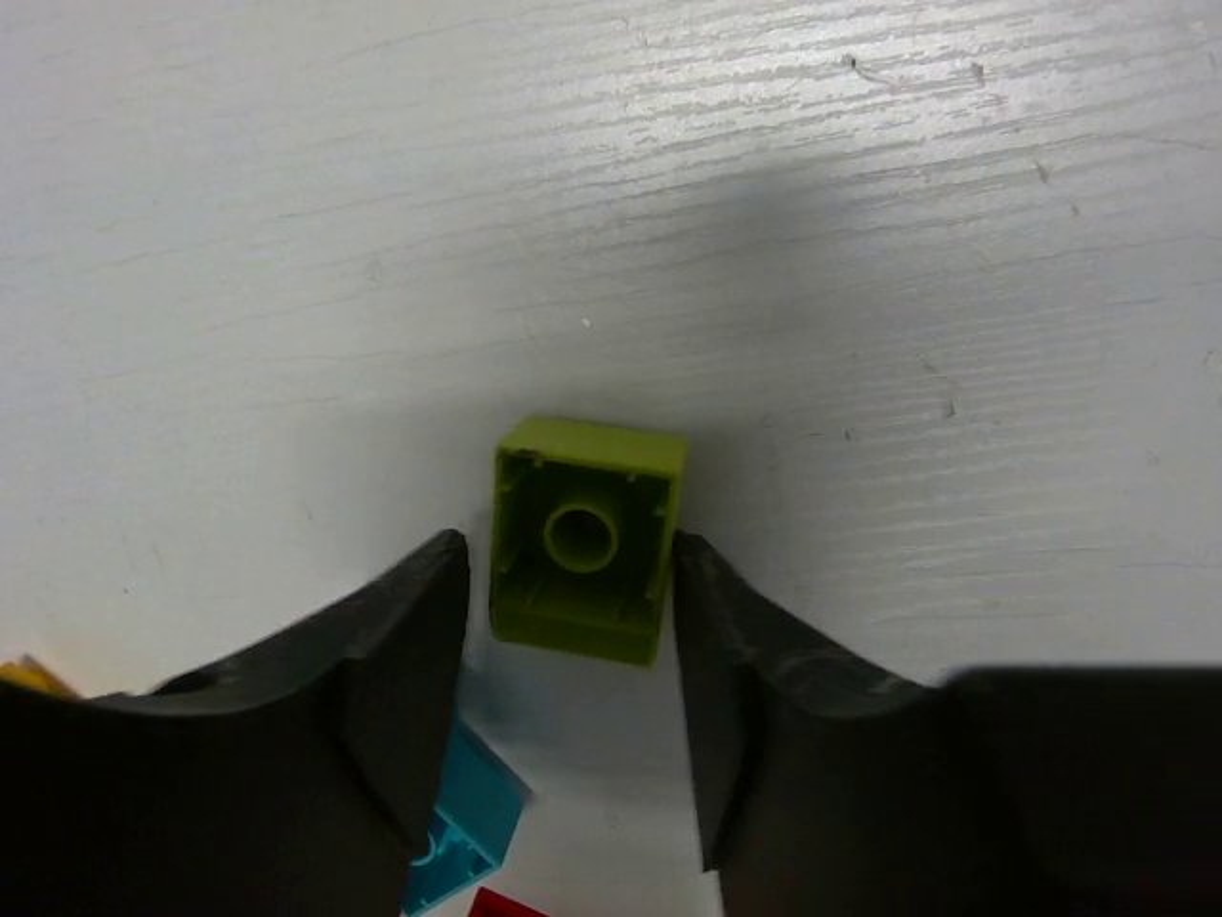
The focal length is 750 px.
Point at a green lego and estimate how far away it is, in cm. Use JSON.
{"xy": [587, 491], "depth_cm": 13.3}
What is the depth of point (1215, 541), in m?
0.13
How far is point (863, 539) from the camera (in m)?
0.14
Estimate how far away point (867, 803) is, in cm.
5.0
